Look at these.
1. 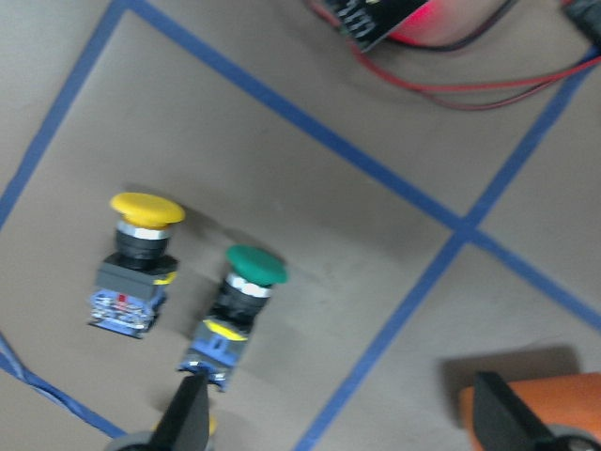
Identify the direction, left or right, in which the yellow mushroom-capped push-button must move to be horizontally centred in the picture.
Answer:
right
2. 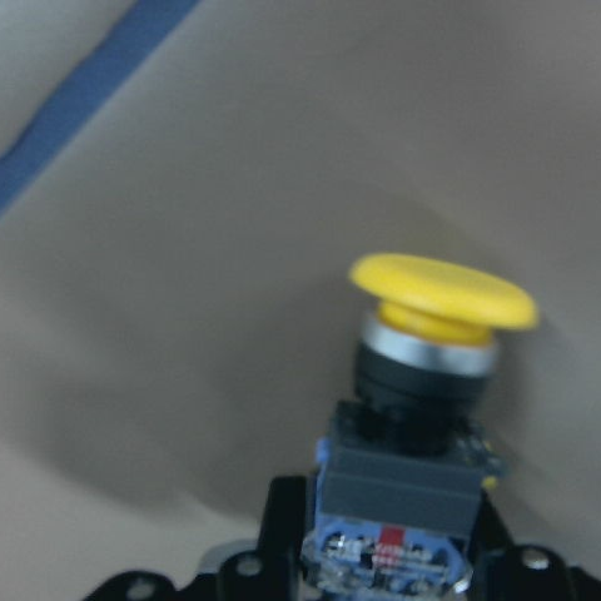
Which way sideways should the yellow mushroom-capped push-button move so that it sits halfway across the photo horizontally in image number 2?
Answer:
left
